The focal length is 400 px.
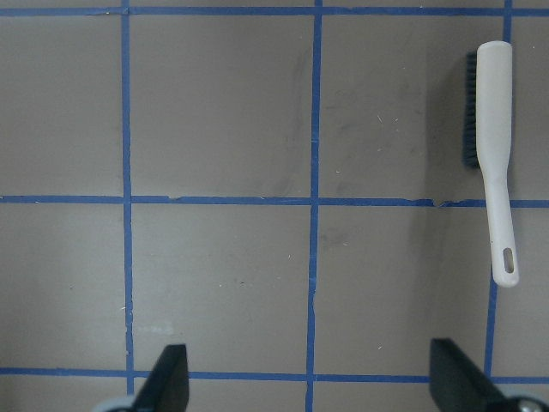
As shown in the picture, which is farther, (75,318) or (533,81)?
(75,318)

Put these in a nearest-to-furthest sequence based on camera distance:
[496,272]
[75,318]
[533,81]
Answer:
1. [496,272]
2. [533,81]
3. [75,318]

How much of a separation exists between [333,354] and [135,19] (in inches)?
19.81

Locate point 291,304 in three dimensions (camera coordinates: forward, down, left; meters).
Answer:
(0.529, 0.128, -0.021)

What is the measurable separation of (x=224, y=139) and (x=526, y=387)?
0.522 m

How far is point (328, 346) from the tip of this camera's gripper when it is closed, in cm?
39.9

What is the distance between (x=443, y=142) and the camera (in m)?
0.506

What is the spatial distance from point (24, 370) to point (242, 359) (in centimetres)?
30.2

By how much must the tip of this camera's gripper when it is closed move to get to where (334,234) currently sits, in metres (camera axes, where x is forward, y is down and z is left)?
(0.359, -0.022, -0.064)

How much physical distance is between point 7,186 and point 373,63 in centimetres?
50.0

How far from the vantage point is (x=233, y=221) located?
52.0 cm

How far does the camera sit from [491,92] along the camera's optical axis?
447 mm

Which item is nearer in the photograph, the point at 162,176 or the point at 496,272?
the point at 496,272

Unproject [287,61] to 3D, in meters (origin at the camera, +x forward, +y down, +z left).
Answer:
(0.500, -0.184, -0.015)

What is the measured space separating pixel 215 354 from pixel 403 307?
259 mm

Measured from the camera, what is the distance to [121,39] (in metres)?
0.500

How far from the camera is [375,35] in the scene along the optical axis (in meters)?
0.495

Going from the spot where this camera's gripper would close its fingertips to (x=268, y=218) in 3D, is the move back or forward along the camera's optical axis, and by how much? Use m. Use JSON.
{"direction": "forward", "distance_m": 0.359}

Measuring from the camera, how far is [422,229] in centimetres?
51.7

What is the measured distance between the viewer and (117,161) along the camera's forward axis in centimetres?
51.5

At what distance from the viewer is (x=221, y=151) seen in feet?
1.679

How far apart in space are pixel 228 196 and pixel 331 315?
8.21 inches

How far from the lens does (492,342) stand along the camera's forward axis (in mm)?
529

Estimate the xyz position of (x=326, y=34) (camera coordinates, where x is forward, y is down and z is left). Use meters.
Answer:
(0.496, -0.216, -0.063)

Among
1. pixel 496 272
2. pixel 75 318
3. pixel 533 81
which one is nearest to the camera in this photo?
pixel 496 272

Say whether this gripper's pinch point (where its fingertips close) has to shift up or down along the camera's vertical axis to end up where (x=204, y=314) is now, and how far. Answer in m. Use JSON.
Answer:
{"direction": "down", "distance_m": 0.085}
